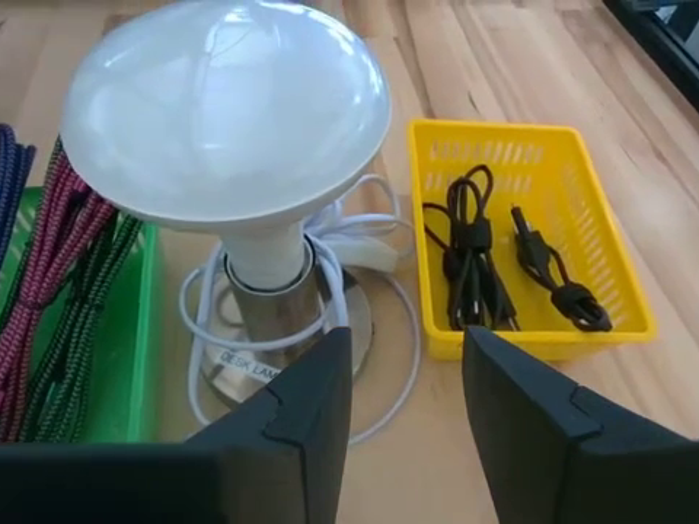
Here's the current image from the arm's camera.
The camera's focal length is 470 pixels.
To place the green basket at (x=139, y=363) at the yellow basket at (x=590, y=204), the robot would have to move it horizontally to the right in the image.
The horizontal direction the yellow basket at (x=590, y=204) must move in the image to reach the white dome-headed lamp at (x=226, y=108) is left.
In this shot, the vertical image direction of the green basket at (x=139, y=363) with respect to the white dome-headed lamp at (x=226, y=108) is down.
toward the green basket at (x=139, y=363), the camera-relative depth direction for the white dome-headed lamp at (x=226, y=108): farther
versus the white dome-headed lamp at (x=226, y=108), the yellow basket at (x=590, y=204) in camera depth: farther
